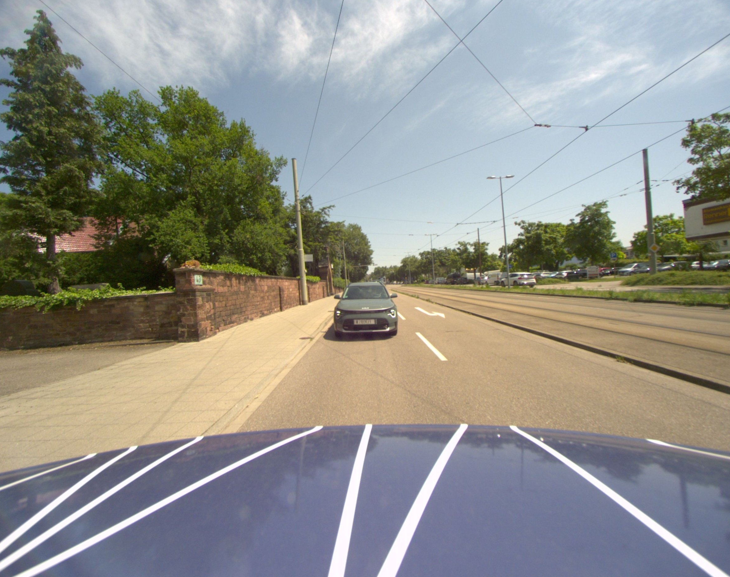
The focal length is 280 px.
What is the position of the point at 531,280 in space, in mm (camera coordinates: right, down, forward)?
(15877, -745, 26426)

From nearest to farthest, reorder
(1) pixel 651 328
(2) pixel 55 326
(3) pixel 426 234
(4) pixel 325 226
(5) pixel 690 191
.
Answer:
(1) pixel 651 328 < (2) pixel 55 326 < (5) pixel 690 191 < (4) pixel 325 226 < (3) pixel 426 234

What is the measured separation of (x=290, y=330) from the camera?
993 cm

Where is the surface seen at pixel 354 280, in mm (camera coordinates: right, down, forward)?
(-2687, -2288, 76079)

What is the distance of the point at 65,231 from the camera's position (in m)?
9.79

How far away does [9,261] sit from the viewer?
14.9 m

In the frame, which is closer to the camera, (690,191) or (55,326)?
(55,326)

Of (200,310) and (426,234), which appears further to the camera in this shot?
(426,234)

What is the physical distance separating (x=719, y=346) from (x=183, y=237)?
930 inches

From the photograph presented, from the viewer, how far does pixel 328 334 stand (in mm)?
9393

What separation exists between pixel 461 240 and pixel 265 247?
47.2 m

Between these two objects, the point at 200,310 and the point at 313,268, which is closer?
the point at 200,310

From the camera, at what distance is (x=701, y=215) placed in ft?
76.8

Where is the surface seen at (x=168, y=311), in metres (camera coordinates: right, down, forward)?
(-5.75, 0.67, 8.35)

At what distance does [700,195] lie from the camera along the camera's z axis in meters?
14.5

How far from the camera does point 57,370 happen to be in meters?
6.32

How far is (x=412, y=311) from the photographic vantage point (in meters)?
15.4

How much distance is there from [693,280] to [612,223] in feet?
69.1

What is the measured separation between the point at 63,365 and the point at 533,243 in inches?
1651

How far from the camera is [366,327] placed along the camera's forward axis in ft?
24.8

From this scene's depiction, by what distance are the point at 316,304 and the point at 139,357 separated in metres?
15.0

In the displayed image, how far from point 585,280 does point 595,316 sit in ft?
106

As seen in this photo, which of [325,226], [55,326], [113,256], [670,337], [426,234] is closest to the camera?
[670,337]
